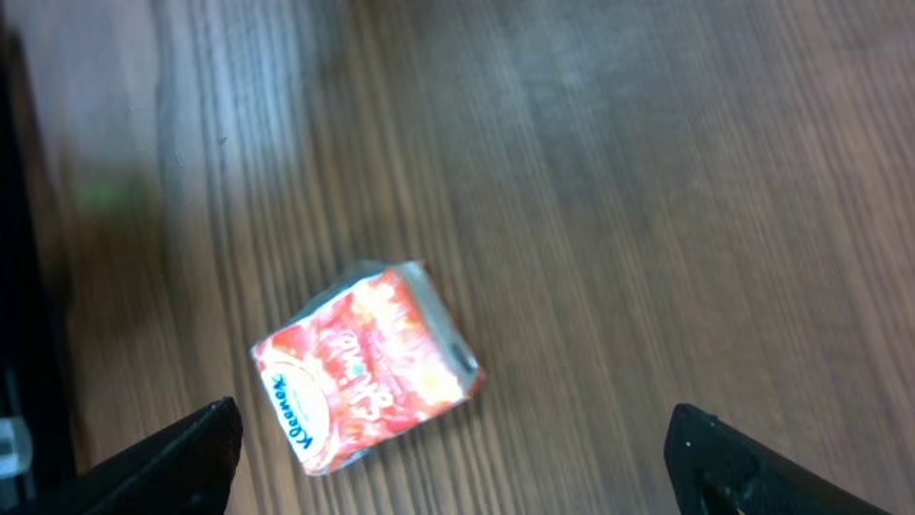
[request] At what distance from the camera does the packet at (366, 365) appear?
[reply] About 163 mm
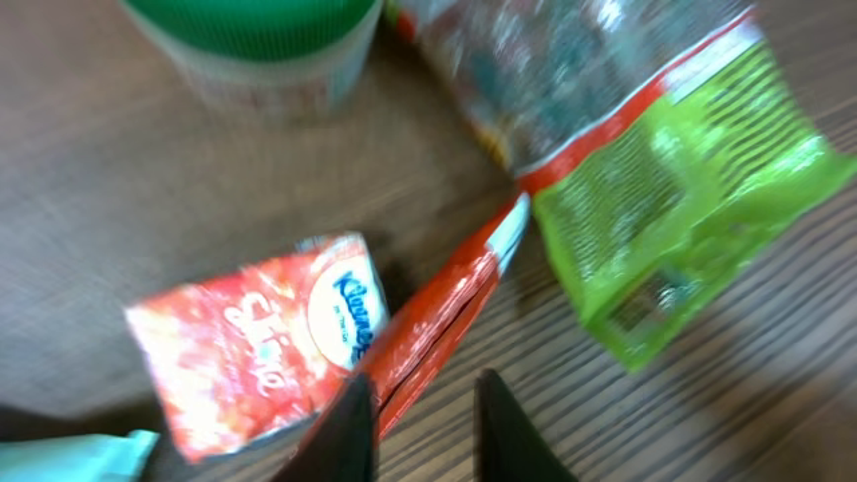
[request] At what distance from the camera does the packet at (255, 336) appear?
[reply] About 134 mm
